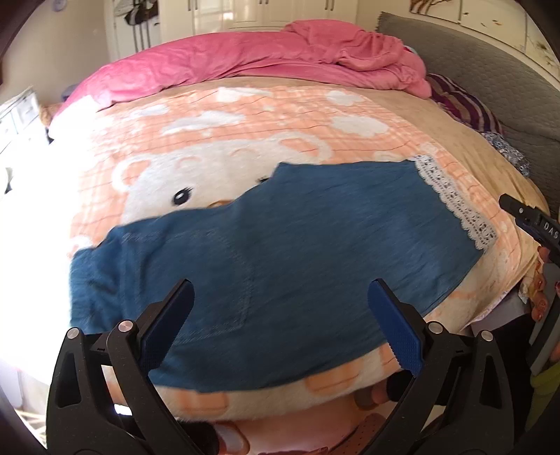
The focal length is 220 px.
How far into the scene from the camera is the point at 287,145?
1.129 ft

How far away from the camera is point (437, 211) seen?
244 millimetres

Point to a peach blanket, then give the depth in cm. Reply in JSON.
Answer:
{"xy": [245, 140], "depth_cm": 34.9}

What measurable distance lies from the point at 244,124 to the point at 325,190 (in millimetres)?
234

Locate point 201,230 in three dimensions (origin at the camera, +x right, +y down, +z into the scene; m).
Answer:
(-0.075, 0.007, 0.199)

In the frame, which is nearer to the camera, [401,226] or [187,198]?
[401,226]

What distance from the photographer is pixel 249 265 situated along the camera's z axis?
0.624 ft

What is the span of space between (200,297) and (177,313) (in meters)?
0.076

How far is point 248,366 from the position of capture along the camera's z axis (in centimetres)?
13.7

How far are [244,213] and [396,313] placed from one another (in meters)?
0.176

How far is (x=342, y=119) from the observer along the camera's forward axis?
428 millimetres

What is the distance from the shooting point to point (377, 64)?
2.069 feet

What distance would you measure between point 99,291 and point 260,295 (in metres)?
0.141

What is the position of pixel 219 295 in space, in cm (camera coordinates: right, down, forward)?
(-4.9, 6.0, 16.6)

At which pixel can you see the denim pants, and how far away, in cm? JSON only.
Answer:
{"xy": [280, 251], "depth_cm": 20.3}

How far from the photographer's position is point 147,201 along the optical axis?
0.254 meters

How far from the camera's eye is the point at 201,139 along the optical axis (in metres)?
0.351

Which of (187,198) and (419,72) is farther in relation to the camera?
(419,72)

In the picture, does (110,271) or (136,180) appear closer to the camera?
(110,271)
